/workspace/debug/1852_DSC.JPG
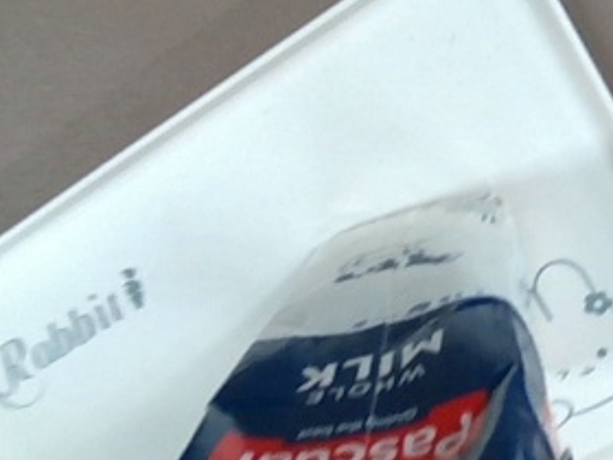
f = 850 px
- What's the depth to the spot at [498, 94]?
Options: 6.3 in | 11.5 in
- 11.5 in
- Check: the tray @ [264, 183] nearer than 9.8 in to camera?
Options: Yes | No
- No
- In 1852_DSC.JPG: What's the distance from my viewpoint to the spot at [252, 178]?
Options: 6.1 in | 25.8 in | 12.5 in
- 12.5 in
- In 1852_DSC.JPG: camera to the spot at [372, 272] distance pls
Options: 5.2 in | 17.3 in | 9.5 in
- 9.5 in
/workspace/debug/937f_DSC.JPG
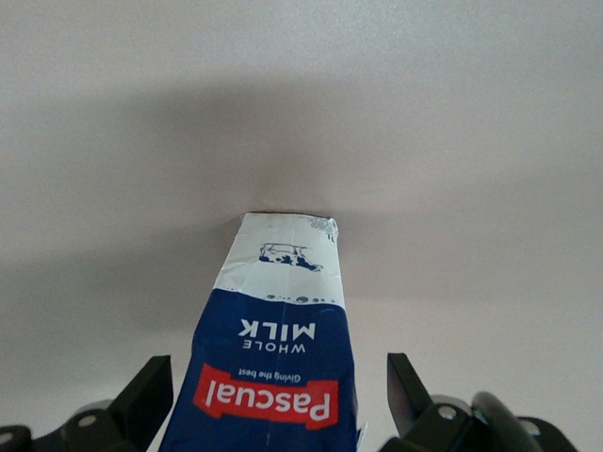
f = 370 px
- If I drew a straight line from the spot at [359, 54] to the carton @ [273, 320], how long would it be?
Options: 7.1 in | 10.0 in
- 7.1 in
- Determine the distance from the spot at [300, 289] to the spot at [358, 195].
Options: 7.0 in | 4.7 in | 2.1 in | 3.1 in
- 4.7 in
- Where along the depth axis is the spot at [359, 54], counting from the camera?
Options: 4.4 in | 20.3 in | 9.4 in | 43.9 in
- 9.4 in
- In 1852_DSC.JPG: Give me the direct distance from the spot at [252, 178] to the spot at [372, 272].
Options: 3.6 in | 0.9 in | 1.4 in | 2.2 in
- 3.6 in
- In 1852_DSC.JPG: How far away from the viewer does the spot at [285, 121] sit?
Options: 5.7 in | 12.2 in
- 12.2 in
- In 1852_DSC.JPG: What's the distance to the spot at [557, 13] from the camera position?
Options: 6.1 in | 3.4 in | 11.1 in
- 11.1 in
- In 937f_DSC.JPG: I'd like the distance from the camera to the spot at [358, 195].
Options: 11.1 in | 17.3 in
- 11.1 in
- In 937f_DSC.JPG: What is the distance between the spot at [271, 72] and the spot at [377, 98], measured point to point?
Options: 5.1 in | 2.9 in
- 2.9 in
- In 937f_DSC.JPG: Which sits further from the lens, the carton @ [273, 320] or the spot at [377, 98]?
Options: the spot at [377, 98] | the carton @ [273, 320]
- the spot at [377, 98]
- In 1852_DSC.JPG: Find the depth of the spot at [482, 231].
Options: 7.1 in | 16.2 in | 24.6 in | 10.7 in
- 10.7 in
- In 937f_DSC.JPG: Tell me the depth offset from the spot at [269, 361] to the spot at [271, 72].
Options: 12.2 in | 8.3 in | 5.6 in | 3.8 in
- 3.8 in
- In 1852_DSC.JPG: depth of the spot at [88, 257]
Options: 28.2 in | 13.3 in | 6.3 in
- 13.3 in
